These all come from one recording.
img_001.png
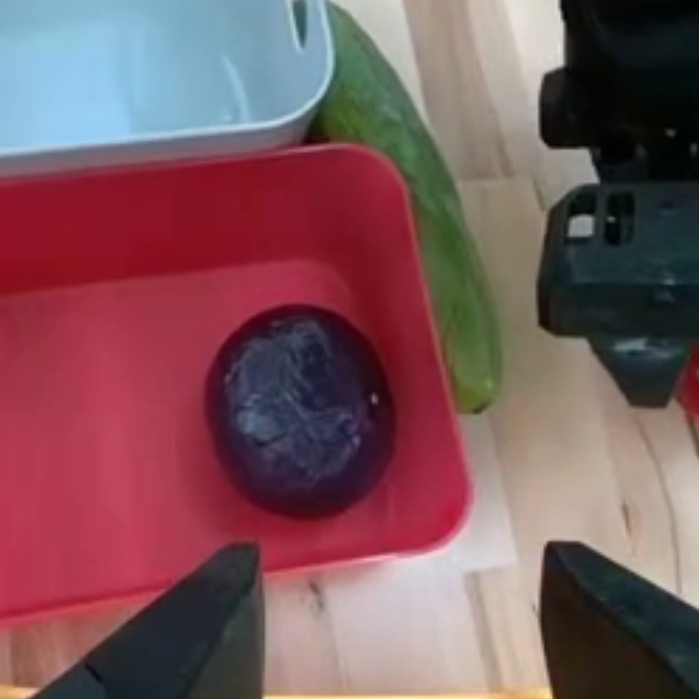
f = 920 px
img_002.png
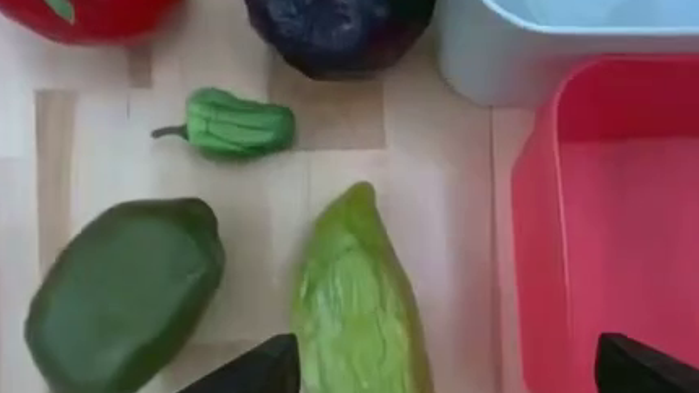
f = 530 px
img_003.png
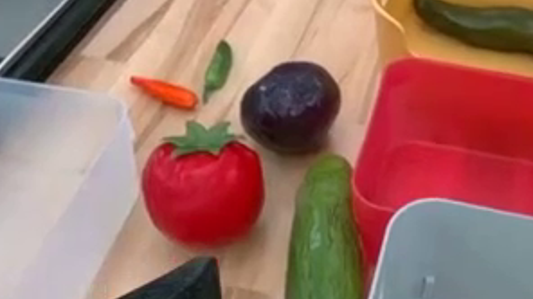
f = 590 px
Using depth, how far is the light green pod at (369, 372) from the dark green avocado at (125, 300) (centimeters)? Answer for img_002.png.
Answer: The real-world distance between the light green pod at (369, 372) and the dark green avocado at (125, 300) is approximately 7.7 centimeters.
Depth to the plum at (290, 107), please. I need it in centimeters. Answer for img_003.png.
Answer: The depth of the plum at (290, 107) is 36.5 centimeters.
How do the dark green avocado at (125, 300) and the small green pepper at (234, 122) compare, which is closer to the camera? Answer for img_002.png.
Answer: Depth-wise, of the dark green avocado at (125, 300) and the small green pepper at (234, 122), the nearer is the dark green avocado.
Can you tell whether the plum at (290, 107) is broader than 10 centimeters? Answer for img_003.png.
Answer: nope
